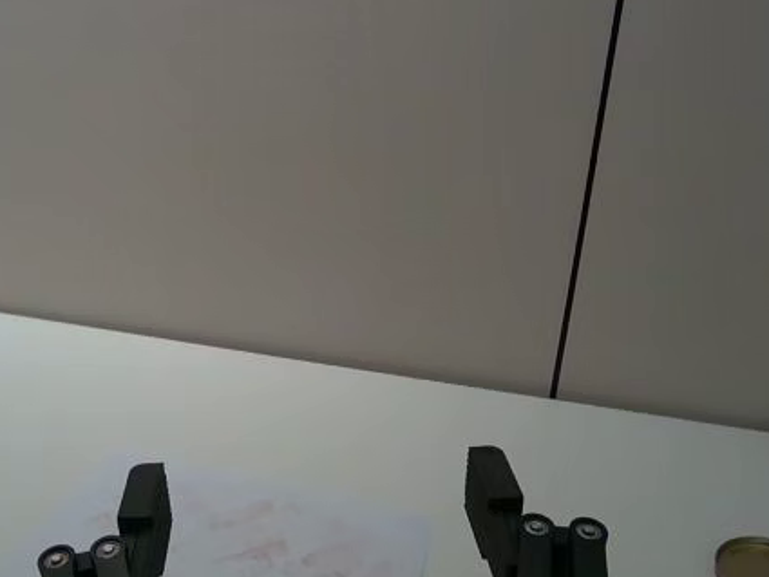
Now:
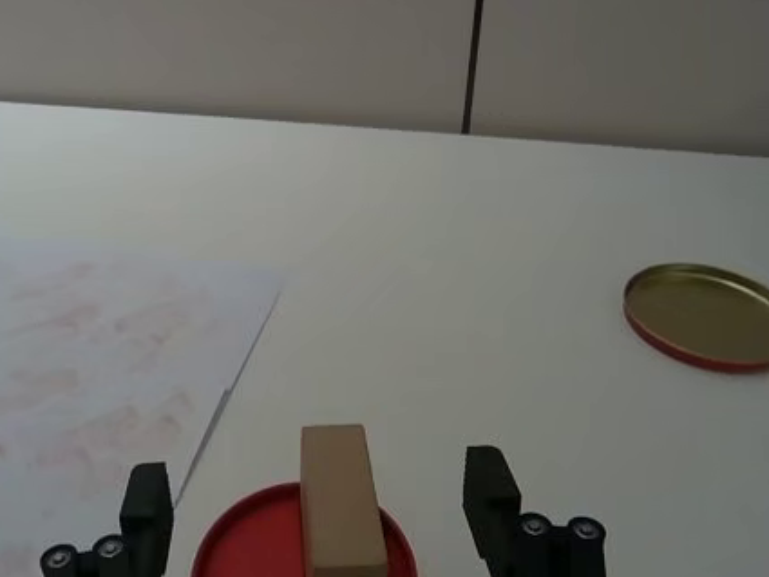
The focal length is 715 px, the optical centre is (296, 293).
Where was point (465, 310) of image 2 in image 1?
hidden
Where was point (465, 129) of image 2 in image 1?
[554, 392]
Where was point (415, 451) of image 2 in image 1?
out of view
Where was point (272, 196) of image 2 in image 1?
[407, 448]
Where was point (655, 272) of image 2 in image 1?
[742, 542]
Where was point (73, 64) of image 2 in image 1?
[228, 316]
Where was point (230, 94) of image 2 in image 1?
[358, 351]
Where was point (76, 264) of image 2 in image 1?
[258, 501]
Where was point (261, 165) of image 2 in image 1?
[392, 417]
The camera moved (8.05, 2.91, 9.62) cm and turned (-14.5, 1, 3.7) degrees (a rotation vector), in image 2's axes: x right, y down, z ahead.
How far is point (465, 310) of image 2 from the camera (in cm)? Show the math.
Same point in image 1: hidden, so can't triangulate
Estimated depth ≈ 30.8 cm
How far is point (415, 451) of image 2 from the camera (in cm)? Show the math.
Same point in image 1: out of view, so can't triangulate
Estimated depth ≈ 24.9 cm
